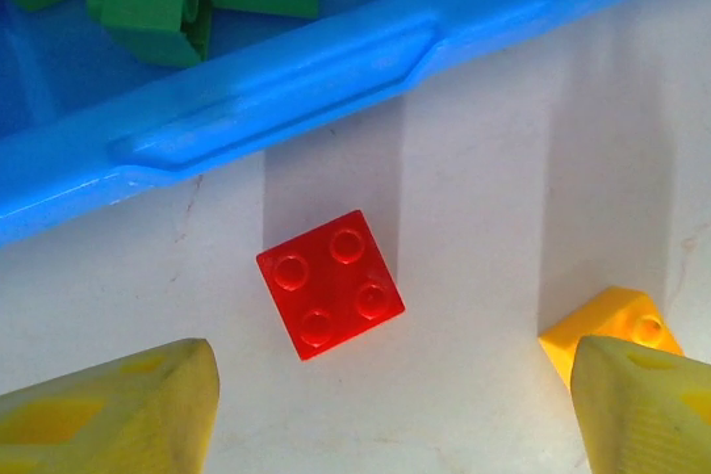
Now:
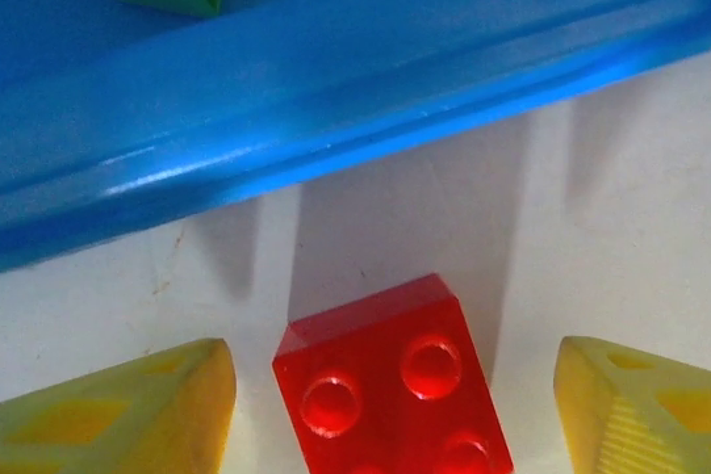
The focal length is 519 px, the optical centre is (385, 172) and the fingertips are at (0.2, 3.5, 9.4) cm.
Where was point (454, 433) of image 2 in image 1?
[364, 282]
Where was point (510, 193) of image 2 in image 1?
[393, 159]
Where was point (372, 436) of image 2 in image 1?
[317, 289]
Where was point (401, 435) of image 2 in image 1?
[333, 286]
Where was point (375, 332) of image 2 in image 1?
[314, 232]
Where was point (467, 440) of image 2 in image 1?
[372, 285]
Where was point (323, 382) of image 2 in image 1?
[286, 259]
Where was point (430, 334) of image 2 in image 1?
[344, 227]
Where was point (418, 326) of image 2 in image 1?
[338, 226]
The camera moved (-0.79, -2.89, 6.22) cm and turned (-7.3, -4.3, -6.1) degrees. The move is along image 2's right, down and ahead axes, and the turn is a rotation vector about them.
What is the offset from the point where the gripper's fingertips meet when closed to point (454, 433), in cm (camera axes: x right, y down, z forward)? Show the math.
Match in image 1: (364, 282)
Lens distortion: small
Corrected for the turn = (364, 282) rotated by (7.3, 4.3, 6.1) degrees = (395, 214)
Shift in y = 214 − 433 = -219 px
Pixels from centre = 214 − 172 = 42 px
Depth = (focal length × move down − pixels from centre × move ahead) ÷ shift = (519 × (-2.89) − 42 × 6.22) ÷ (-219) = (-1499.91 − 261.24) ÷ (-219) = -1761.15 ÷ (-219) = 8.0 cm
Right of the camera = (x − centre x) × depth ÷ focal length = (454 − 385) × 8.0 ÷ 519 = 1.1 cm
Down from the camera = (y − centre y) × depth ÷ focal length = (433 − 172) × 8.0 ÷ 519 = 4.0 cm
Offset = (right, down, depth) − fingertips = (1.1, 4.0, 8.0) − (0.2, 3.5, 9.4) = (0.9, 0.5, -1.4) cm
Between the fingers? yes
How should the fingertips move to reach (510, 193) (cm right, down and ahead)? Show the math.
Match in image 1: (393, 159)
Lens distortion: small
Corrected for the turn = (393, 159) rotated by (7.3, 4.3, 6.1) degrees = (437, 95)
Shift in y = 95 − 193 = -98 px
Pixels from centre = 95 − 172 = -77 px
Depth = (focal length × move down − pixels from centre × move ahead) ÷ shift = (519 × (-2.89) − (-77) × 6.22) ÷ (-98) = (-1499.91 − (-478.94)) ÷ (-98) = -1020.97 ÷ (-98) = 10.4 cm
Right of the camera = (x − centre x) × depth ÷ focal length = (510 − 385) × 10.4 ÷ 519 = 2.5 cm
Down from the camera = (y − centre y) × depth ÷ focal length = (193 − 172) × 10.4 ÷ 519 = 0.4 cm
Offset = (right, down, depth) − fingertips = (2.5, 0.4, 10.4) − (0.2, 3.5, 9.4) = (2.3, -3.1, 1.0) cm
Between the fingers? no
